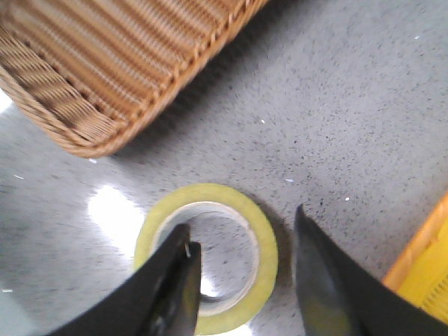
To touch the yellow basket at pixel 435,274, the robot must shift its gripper 14.5 centimeters to the right, 11.7 centimeters down and 13.2 centimeters forward.
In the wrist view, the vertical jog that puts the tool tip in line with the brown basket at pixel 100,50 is 3.2 centimeters up.
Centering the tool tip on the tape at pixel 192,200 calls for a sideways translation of 3.9 centimeters to the left.
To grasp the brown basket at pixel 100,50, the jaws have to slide left.
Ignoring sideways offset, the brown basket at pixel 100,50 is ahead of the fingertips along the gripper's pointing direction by 27.4 centimeters.
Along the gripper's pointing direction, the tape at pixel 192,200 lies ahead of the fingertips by 15.6 centimeters.
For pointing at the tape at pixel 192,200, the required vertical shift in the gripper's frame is down.
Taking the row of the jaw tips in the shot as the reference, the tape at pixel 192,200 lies above it.
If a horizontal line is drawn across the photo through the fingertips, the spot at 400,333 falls below it.
